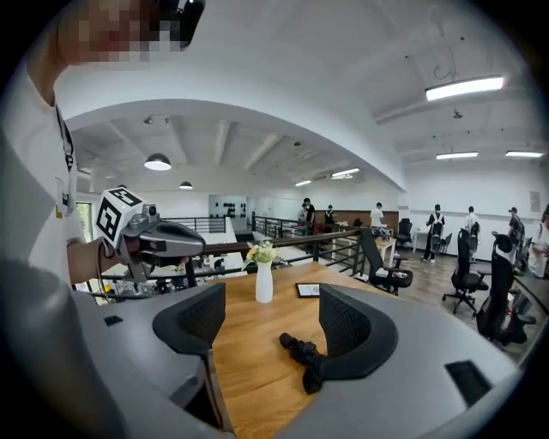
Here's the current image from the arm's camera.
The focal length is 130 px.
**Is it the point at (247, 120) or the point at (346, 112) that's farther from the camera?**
The point at (346, 112).

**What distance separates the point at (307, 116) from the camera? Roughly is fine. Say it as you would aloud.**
Four feet.

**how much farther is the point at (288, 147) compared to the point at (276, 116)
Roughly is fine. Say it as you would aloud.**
Ten feet.

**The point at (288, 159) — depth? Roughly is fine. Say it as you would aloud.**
Seventeen feet.

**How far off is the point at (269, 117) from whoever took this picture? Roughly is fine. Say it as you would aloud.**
Four feet.

